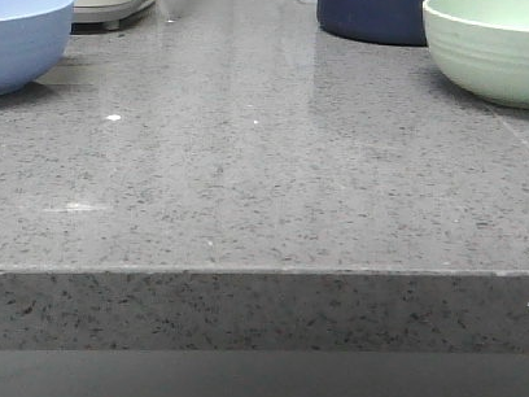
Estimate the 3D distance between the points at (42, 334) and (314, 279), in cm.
11.1
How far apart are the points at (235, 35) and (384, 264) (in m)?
0.65
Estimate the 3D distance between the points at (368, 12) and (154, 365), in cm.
36.8
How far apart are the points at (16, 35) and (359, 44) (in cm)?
29.3
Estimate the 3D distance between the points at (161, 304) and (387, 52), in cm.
36.6
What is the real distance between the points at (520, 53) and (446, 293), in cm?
17.7
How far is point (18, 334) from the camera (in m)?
0.26
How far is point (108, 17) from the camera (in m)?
0.58
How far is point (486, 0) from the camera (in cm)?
47.2
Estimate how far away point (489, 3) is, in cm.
47.2
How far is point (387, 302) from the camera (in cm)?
24.9
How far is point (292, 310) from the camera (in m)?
0.25
